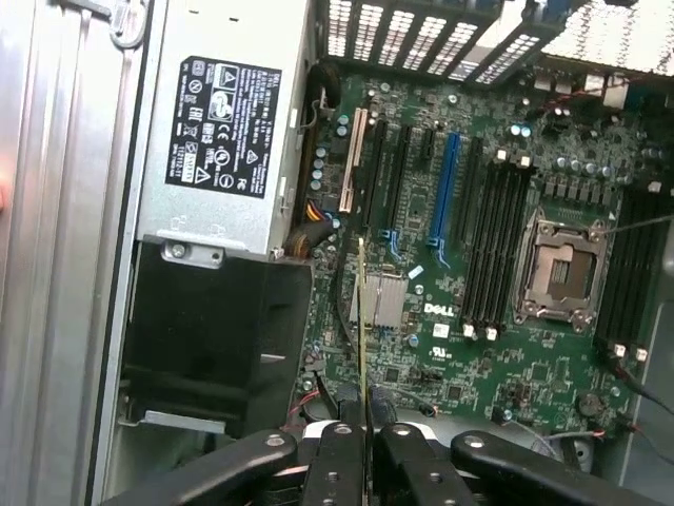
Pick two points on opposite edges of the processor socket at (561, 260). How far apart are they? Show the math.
Real span ≈ 8.3 cm
Endpoints: (553, 318), (567, 225)
Span in pixels = √((567 − 553)² + (318 − 225)²) = 94 px
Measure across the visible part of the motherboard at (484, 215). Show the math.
Real span ≈ 29.1 cm
Endpoints: (458, 415), (502, 88)
Span in pixels = √((502 − 458)² + (415 − 88)²) = 330 px
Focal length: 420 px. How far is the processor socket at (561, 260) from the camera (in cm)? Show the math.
Distance = focal length × real span ÷ span in pixels = 420 × 8.3 ÷ 94 = 37.1 cm
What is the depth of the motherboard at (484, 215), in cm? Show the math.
Distance = focal length × real span ÷ span in pixels = 420 × 29.1 ÷ 330 = 37.0 cm
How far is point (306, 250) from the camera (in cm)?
29.2
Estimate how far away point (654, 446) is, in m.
0.351
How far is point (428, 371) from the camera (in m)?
0.369
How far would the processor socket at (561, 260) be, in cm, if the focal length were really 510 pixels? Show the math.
Distance = focal length × real span ÷ span in pixels = 510 × 8.3 ÷ 94 = 45.0 cm
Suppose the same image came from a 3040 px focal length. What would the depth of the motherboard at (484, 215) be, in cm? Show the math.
Distance = focal length × real span ÷ span in pixels = 3040 × 29.1 ÷ 330 = 268.1 cm
